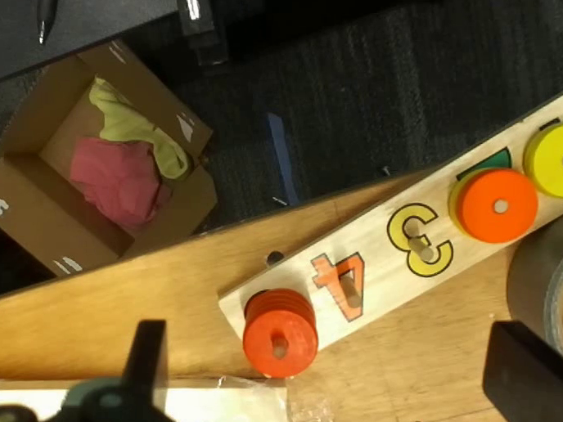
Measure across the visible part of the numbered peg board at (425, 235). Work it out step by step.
Actual span ≈ 5.5 cm
Opposite edges: (400, 192), (449, 277)
Span in pixels = √((449 - 400)² + (277 - 192)²) = 98 px
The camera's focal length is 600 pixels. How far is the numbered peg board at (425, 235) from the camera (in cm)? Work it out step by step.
Depth = focal length × actual span / span in pixels = 600 × 5.5 / 98 = 33.7 cm
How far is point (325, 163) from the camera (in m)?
1.156
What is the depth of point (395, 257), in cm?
33.2
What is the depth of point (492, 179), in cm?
29.8
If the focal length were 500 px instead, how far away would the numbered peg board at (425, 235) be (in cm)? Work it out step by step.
Depth = focal length × actual span / span in pixels = 500 × 5.5 / 98 = 28.1 cm
